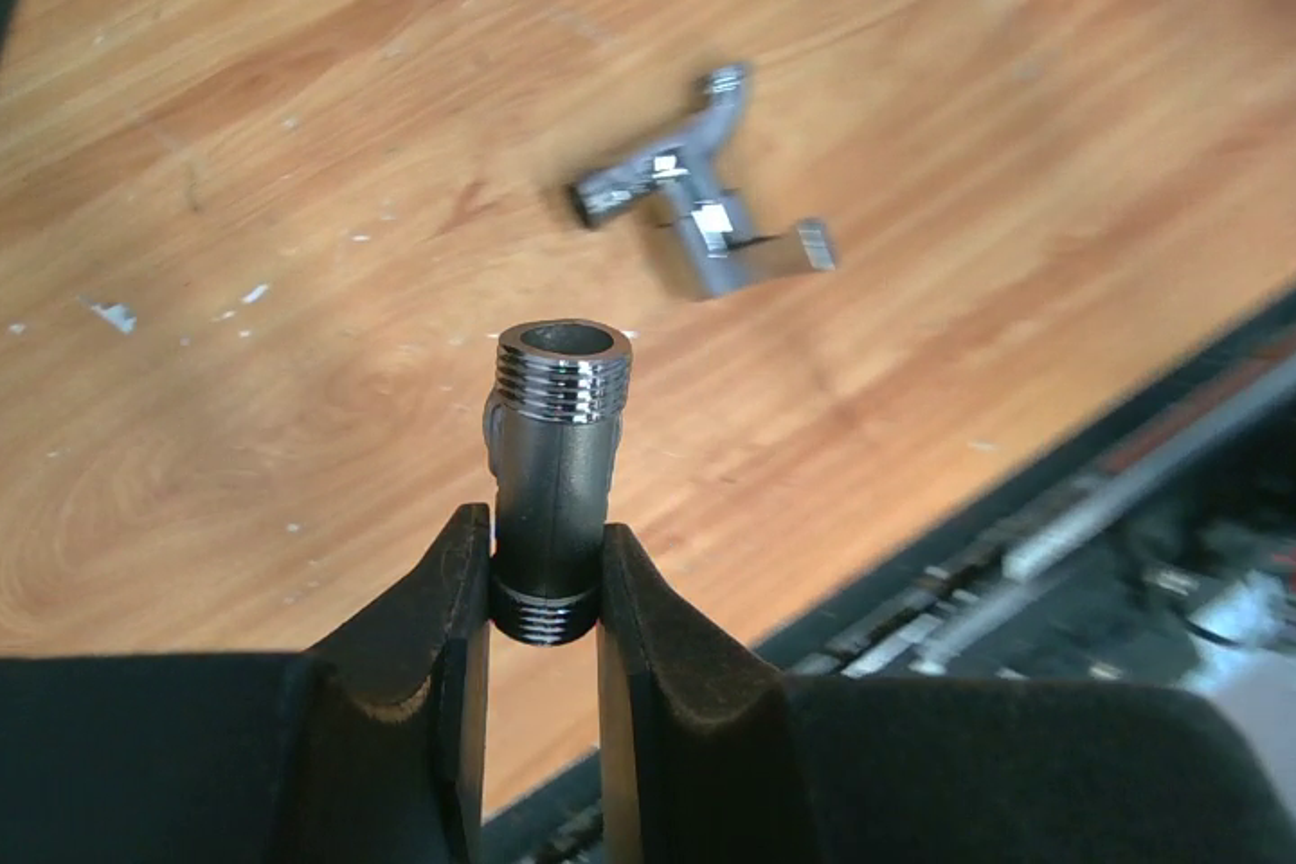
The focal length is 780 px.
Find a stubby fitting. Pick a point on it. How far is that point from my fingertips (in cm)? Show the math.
Where the fingertips would meet: pixel (550, 536), depth ~ 14.9 cm
Stubby fitting: pixel (553, 427), depth ~ 11.1 cm
Ahead = object depth - fingertip depth = 11.1 - 14.9 = -3.8 cm
Right of the fingertips ~ 0.1 cm
Down from the fingertips ~ -2.0 cm
Straight-line distance = sqrt(ahead**2 + right**2 + down**2) = sqrt((-3.8)**2 + 0.1**2 + (-2.0)**2) = 4.3 cm
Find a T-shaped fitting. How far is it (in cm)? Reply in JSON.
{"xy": [738, 256], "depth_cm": 24.8}
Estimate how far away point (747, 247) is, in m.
0.244
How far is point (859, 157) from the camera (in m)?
0.289
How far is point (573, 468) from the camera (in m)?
0.115
